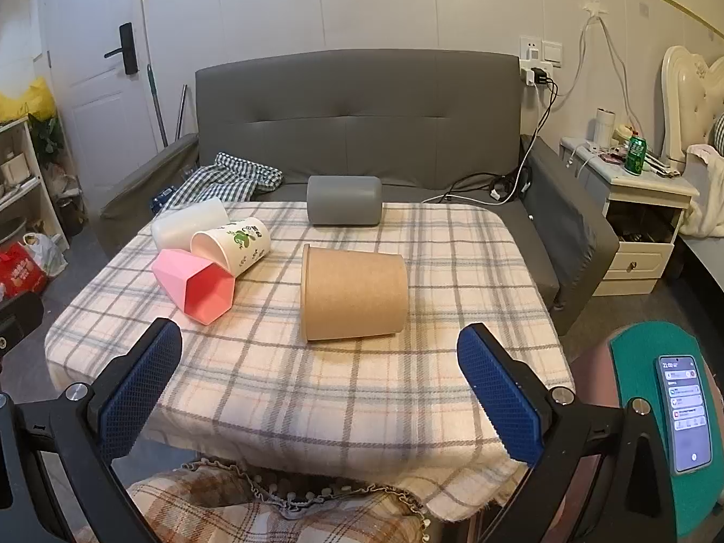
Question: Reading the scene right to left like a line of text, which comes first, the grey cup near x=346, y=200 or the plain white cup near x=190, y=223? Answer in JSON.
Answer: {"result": "the grey cup"}

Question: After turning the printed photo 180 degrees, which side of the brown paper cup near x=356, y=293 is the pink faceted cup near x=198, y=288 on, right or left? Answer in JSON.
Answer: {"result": "right"}

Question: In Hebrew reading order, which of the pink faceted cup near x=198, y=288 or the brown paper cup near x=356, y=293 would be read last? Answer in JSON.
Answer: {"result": "the pink faceted cup"}

